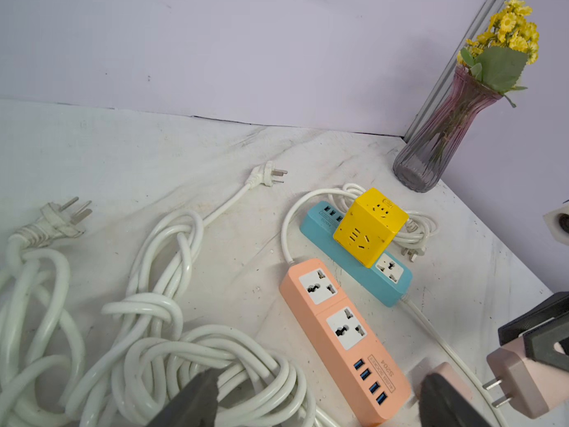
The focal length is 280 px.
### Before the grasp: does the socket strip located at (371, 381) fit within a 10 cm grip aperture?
Yep.

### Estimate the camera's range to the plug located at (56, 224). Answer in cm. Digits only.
23.3

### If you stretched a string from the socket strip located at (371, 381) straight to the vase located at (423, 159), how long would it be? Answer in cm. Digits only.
45.6

